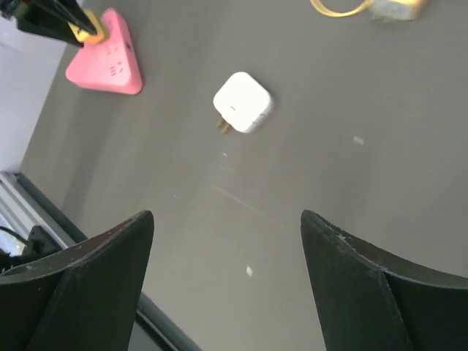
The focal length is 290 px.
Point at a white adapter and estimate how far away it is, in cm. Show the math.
Pixel: (243, 102)
Endpoints: (225, 121), (259, 84)
Span in the image = sqrt((259 - 225)^2 + (121 - 84)^2) = 50 px
Physical span: about 5.9 cm
Depth = focal length * physical span / span in the image = 290 * 5.9 / 50 = 34.2 cm
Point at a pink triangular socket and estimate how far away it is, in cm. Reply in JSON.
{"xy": [104, 66], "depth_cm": 43.6}
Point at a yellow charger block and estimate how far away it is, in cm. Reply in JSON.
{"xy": [83, 36], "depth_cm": 40.6}
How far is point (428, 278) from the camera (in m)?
0.068
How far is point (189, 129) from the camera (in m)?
0.393
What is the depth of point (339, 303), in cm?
9.7
